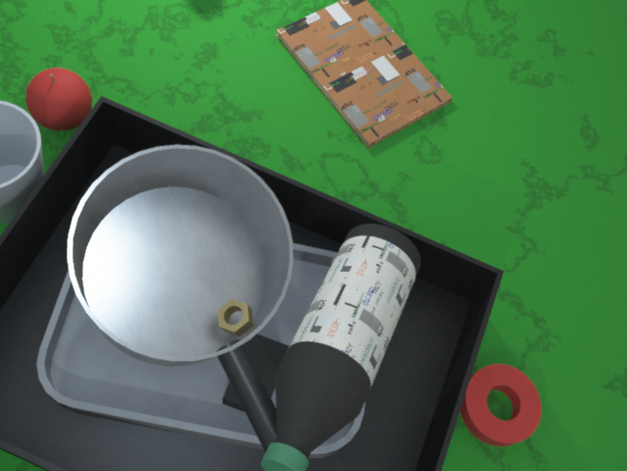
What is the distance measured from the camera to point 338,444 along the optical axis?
1.900 ft

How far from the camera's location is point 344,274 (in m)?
0.541

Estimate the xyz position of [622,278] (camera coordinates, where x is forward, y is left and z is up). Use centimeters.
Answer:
(71.6, -32.2, -4.4)

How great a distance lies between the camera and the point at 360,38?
79.6cm

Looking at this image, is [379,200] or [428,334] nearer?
[428,334]

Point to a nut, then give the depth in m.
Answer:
(228, 311), 0.582 m

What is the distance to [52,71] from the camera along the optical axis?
671 mm

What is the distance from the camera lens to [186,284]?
618 mm

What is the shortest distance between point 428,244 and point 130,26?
41.8 cm

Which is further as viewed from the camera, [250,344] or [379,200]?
[379,200]

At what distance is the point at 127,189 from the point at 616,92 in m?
0.585

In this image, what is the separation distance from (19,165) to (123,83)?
5.49 inches

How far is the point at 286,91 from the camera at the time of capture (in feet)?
2.500

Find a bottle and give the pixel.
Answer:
[341, 342]

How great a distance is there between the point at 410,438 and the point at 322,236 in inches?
8.20

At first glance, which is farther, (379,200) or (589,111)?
(589,111)

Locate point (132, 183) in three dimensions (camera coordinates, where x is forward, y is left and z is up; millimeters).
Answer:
(591, 153, 45)

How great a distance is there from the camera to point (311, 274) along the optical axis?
2.187 ft

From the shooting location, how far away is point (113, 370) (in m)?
0.605
